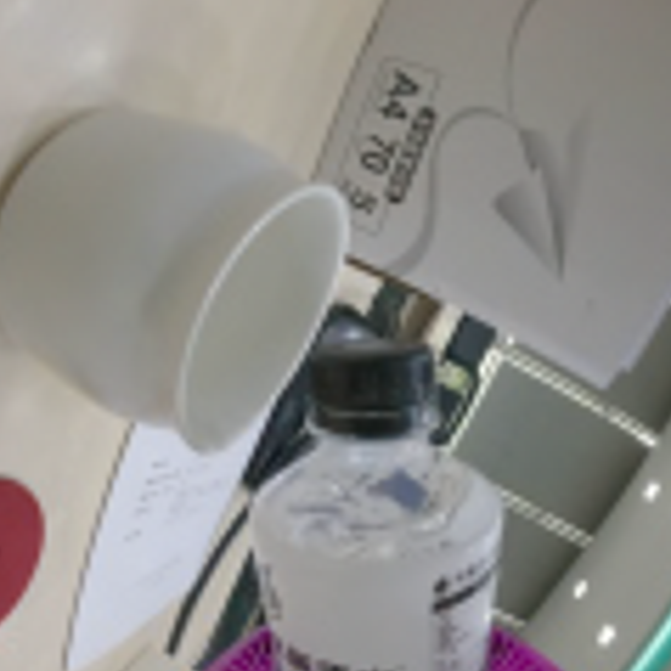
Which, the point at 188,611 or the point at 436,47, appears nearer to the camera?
the point at 436,47

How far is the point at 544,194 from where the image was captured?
0.243 metres

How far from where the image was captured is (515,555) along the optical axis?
4.804 meters

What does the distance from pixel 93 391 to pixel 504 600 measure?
19.555 feet

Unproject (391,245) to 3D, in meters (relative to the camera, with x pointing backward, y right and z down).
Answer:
(-0.297, 0.033, -0.056)

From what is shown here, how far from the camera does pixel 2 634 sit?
0.568 ft

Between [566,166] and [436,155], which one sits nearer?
[566,166]

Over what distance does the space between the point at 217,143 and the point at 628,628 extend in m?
4.087

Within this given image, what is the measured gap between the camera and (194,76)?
0.168 metres

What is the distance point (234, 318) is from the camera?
6.83 inches

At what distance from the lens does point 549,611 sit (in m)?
4.346

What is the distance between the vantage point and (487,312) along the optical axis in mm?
283

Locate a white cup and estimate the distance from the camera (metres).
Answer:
(149, 250), 0.100 metres

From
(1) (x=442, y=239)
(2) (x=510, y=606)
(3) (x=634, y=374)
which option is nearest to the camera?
(1) (x=442, y=239)

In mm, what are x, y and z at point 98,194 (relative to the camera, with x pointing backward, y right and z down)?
(-106, -57, -36)

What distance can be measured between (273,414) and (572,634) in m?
4.620

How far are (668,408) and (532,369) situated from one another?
60.35 inches

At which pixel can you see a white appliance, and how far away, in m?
(532, 98), 0.230 m

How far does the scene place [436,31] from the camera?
0.241 metres

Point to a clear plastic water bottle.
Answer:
(380, 566)
